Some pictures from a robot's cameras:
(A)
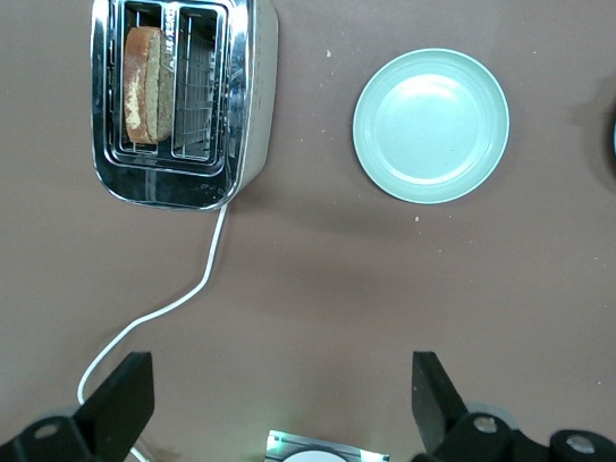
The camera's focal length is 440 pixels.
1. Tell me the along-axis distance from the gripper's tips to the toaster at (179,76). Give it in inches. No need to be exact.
11 inches
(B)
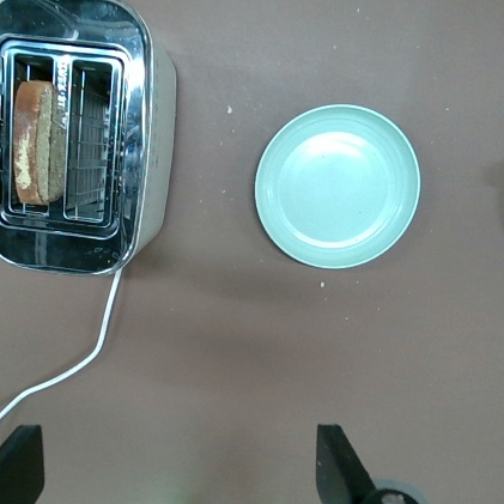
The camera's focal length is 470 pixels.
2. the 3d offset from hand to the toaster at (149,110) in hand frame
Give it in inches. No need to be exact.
2 inches left; 7 inches up; 10 inches forward
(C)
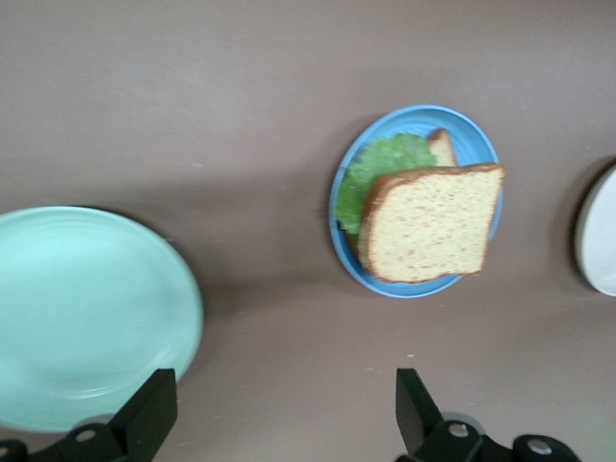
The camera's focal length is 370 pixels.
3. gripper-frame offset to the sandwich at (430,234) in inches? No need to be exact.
5 inches right; 2 inches up; 7 inches forward
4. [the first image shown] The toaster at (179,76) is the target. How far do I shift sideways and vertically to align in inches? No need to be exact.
5 inches left; 6 inches up
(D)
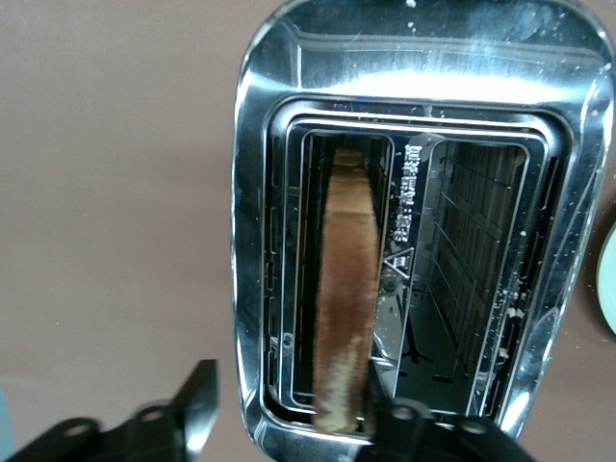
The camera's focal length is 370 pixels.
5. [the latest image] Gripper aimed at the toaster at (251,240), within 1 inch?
no
